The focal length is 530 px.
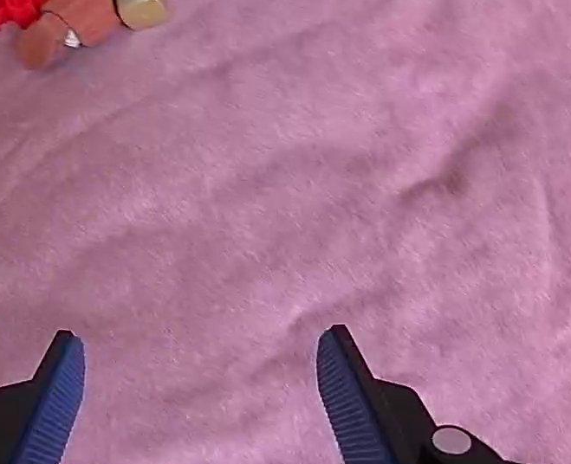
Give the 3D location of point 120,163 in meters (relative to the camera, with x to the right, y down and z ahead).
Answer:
(-0.100, -0.042, 0.312)

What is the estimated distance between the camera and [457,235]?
0.262 metres

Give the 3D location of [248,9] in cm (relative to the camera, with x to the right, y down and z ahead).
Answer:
(-2.1, -14.2, 31.8)

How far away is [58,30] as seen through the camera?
0.308m

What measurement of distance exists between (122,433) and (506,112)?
0.275 metres

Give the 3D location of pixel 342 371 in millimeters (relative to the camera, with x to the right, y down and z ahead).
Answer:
(13, 29, 109)

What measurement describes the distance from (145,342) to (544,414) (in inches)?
8.49

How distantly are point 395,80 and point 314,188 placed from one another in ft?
0.255

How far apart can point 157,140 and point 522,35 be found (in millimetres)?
229

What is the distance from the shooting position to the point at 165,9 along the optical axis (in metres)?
0.324

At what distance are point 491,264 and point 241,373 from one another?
139 mm

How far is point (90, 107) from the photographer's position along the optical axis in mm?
328

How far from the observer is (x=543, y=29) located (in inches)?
10.71

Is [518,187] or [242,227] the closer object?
[518,187]

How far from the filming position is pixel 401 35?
292 millimetres

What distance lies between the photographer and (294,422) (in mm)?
255

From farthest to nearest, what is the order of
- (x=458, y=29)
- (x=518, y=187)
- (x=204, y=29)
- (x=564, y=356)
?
(x=204, y=29) > (x=458, y=29) > (x=518, y=187) > (x=564, y=356)

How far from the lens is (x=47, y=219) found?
0.317m

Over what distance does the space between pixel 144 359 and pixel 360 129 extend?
17.3cm

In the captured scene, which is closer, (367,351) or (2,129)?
(367,351)

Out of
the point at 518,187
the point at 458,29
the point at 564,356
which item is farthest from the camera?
the point at 458,29

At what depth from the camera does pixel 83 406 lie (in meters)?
0.282

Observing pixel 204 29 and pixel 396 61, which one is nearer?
pixel 396 61
